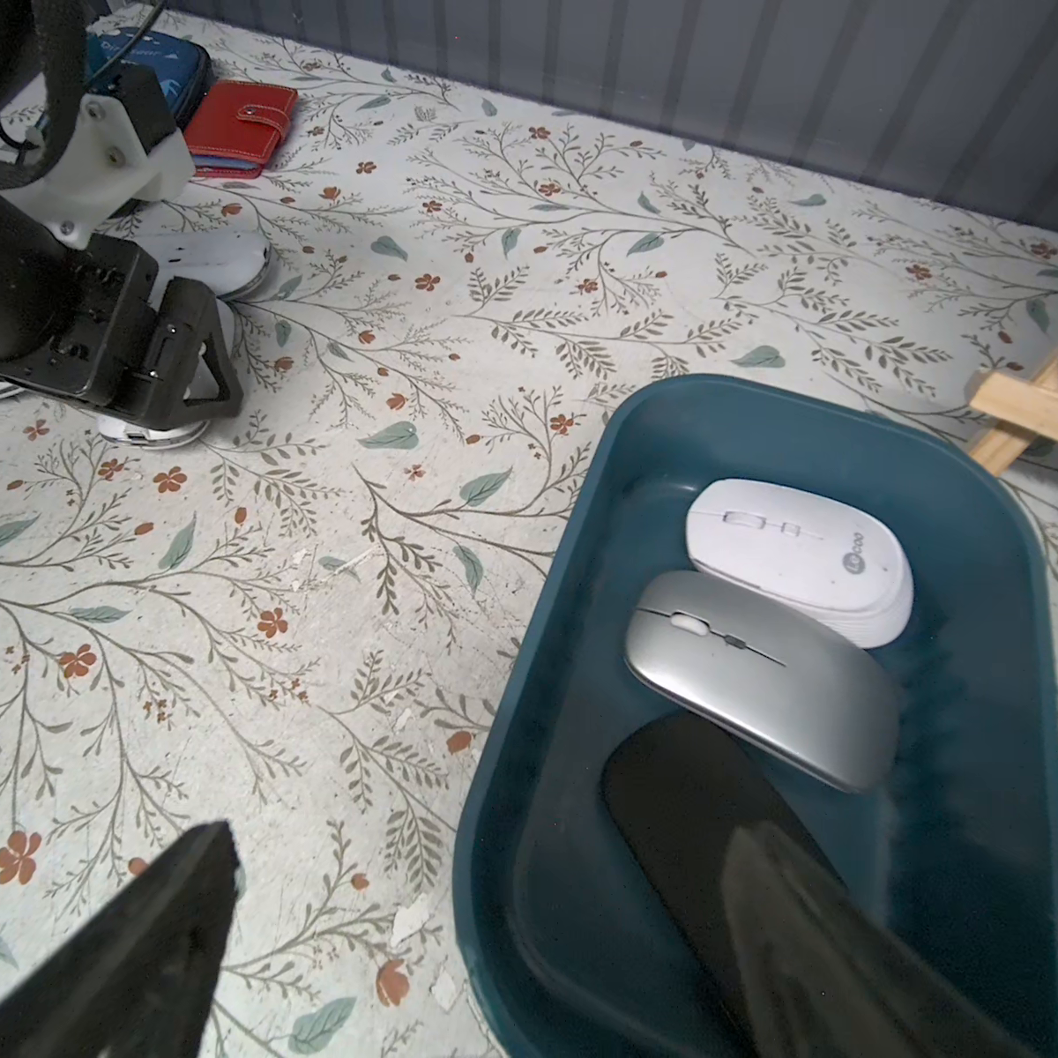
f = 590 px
<question>how wide is the white boxed mouse at column 800, row 557, more than 0.02 meters? True or false?</question>
<answer>True.</answer>
<question>Could you tell me how far apart the storage box at column 809, row 438 and the silver mouse at column 765, row 676 really are? Answer in a sentence.</question>
<answer>I'd say 0.102 meters.</answer>
